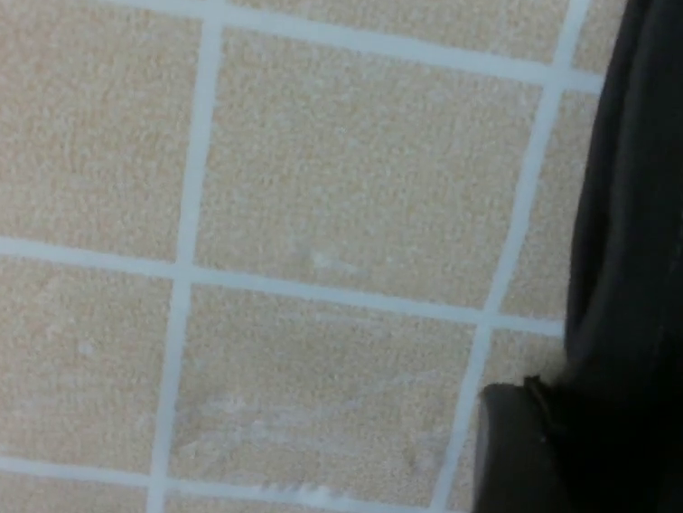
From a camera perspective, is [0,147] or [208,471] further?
[208,471]

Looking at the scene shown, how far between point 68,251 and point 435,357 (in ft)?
0.192

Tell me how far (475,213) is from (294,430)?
0.152 ft

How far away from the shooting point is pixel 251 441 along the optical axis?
0.135 metres

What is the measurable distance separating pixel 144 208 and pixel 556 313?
2.56 inches

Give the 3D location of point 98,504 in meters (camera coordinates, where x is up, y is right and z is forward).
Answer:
(-0.041, -0.040, 0.138)

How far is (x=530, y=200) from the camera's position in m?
0.121

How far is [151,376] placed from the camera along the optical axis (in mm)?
129

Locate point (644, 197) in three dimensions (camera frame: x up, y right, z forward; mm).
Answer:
(8, 44, 117)

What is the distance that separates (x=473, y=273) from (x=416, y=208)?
0.014 meters

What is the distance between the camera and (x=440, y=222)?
121mm

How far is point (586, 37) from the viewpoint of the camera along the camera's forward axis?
11.3 centimetres

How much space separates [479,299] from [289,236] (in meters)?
0.031

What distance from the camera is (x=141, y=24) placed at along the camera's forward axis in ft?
0.356

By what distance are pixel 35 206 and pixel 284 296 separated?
3.8 centimetres

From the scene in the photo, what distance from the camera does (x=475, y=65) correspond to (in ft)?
0.370

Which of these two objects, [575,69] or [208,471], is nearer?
[575,69]

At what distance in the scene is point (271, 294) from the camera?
0.411ft

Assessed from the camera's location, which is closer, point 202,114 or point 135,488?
point 202,114

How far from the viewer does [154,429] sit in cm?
13.3

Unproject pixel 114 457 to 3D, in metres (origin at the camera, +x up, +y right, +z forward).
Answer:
(-0.033, -0.037, 0.134)
